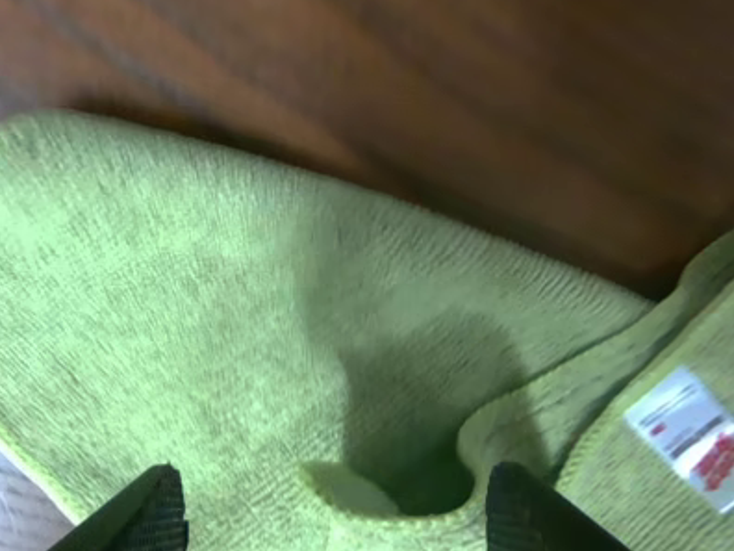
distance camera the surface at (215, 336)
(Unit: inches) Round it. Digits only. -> 6
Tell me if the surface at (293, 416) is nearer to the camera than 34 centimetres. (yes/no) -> yes
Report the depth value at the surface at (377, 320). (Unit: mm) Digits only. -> 155
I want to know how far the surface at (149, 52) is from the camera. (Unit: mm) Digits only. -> 133
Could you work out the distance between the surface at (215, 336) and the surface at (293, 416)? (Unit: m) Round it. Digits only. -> 0.03
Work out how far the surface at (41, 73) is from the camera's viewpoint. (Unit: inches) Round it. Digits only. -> 5
